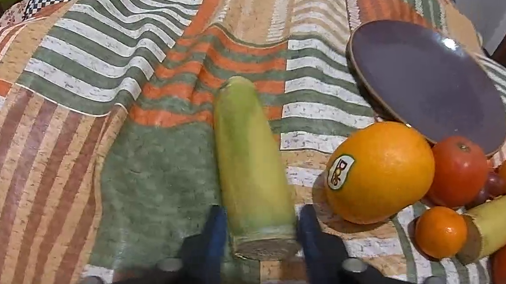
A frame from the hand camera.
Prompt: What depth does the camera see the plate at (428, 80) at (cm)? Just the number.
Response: 24.8

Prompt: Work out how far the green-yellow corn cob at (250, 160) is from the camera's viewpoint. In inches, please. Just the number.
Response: 5.4

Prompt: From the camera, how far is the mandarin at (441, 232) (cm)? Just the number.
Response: 12.6

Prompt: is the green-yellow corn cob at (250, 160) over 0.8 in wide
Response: Yes

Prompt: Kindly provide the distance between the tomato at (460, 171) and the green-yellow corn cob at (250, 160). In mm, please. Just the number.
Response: 131

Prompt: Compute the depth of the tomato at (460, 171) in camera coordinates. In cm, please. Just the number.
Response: 14.0

